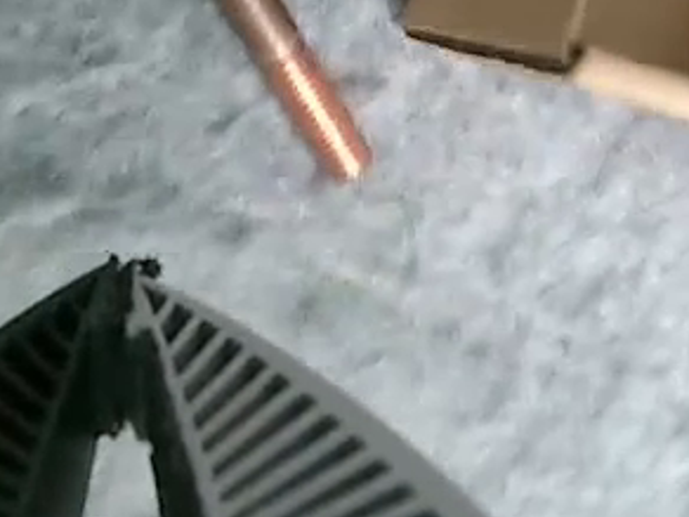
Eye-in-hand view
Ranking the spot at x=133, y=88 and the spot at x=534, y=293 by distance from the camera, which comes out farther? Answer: The spot at x=534, y=293.
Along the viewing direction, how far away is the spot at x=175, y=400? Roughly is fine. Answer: 11 centimetres.
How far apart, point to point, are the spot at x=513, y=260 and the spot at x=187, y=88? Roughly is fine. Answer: 8 centimetres.
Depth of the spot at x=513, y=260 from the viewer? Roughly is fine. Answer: 22 centimetres.
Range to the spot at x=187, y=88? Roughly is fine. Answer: 18 centimetres.
